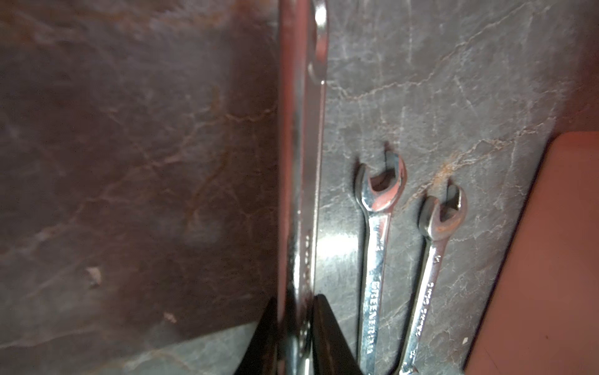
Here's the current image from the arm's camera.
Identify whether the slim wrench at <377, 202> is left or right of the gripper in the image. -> Right
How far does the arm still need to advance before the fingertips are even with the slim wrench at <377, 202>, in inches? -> 0.8 inches
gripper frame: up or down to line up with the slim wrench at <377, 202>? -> Up
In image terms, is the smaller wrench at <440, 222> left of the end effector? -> No
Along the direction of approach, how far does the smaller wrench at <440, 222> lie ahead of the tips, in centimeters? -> 3.0 centimeters
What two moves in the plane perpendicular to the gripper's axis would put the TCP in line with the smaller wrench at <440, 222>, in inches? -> Right by 3.0 inches / up by 0.8 inches
